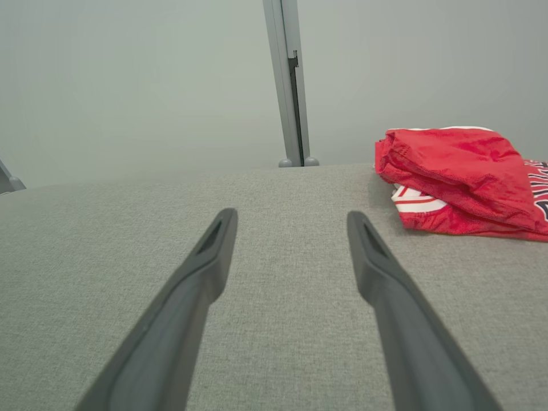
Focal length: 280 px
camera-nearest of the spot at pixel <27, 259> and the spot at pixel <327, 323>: The spot at pixel <327, 323>.
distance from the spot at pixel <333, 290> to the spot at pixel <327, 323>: 3.1 cm.
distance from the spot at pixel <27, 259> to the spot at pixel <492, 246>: 52.6 cm.
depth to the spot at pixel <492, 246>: 25.3 cm.
